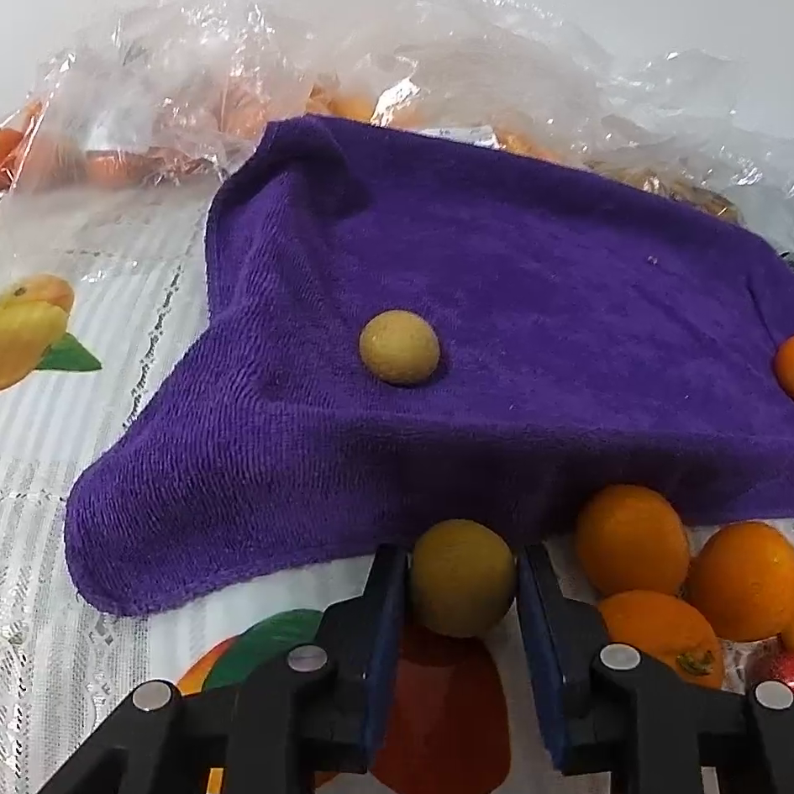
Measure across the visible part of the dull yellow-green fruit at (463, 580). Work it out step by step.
Actual size ≈ 2.8 cm
Edges: (463, 520), (463, 638)
Size in the image = 638 − 520 = 118 px
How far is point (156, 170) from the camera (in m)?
0.208
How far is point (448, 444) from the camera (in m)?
0.119
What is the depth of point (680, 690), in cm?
6.7
